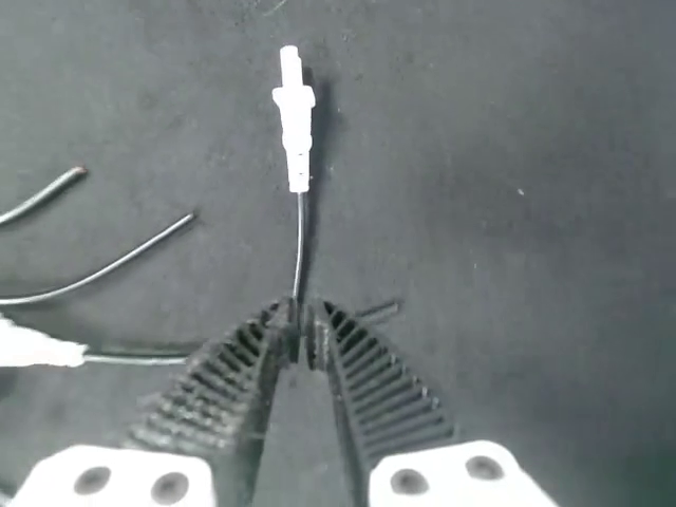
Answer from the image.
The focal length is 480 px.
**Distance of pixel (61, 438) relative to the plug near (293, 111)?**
17.0 centimeters

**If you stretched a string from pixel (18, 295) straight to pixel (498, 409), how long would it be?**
20.6 centimeters

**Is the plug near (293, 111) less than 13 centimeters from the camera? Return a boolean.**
false

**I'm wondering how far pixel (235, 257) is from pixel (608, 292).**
15.2 centimeters

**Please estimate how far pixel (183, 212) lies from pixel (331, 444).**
11.4 centimeters

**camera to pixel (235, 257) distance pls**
19.9 centimeters

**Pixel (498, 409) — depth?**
19.8 centimeters

